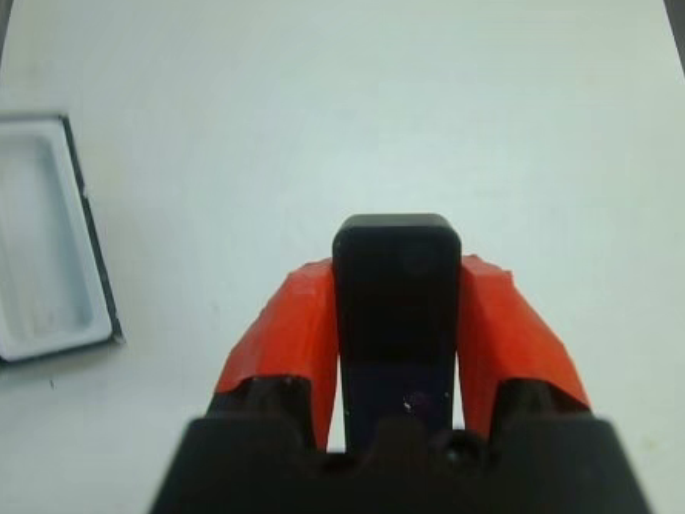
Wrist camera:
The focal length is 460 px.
<question>If you measured from the camera, would the point at column 667, row 254 or the point at column 88, row 63 be closer?
A. the point at column 667, row 254 B. the point at column 88, row 63</question>
<answer>B. the point at column 88, row 63</answer>
<question>Looking at this photo, what's the depth of the point at column 362, row 140?
A. 615 mm B. 301 mm</question>
<answer>B. 301 mm</answer>
<question>How far is the point at column 233, row 205 from where the picture was taken?
A. 462 mm B. 262 mm</question>
<answer>B. 262 mm</answer>
<question>Depth ordering question: the point at column 190, row 108 in front of the point at column 531, row 283 relative to the camera?
A. Yes B. No</question>
<answer>A. Yes</answer>
<question>The point at column 190, row 108 from the point at column 88, row 63, distance?
A. 27 mm B. 90 mm C. 15 mm D. 49 mm</question>
<answer>D. 49 mm</answer>
<question>The point at column 362, row 140 from the point at column 233, row 205, distance?
A. 93 mm B. 196 mm</question>
<answer>A. 93 mm</answer>
<question>What's the range from the camera to the point at column 30, row 225?
A. 158 mm B. 110 mm C. 226 mm</question>
<answer>C. 226 mm</answer>
<question>What distance is there between the point at column 531, row 283 and the point at column 30, row 225?
A. 296 mm B. 629 mm</question>
<answer>A. 296 mm</answer>
